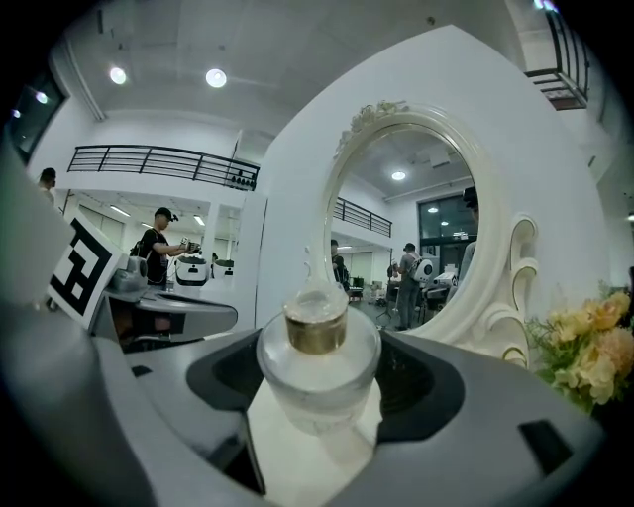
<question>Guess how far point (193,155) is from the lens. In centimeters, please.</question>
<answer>275.7</answer>
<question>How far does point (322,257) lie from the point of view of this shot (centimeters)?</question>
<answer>52.7</answer>
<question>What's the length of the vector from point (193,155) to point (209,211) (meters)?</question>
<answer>1.777</answer>
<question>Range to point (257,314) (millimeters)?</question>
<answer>1554</answer>
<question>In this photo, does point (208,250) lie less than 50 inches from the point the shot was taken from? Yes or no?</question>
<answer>no</answer>
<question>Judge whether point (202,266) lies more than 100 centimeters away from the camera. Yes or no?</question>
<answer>yes</answer>
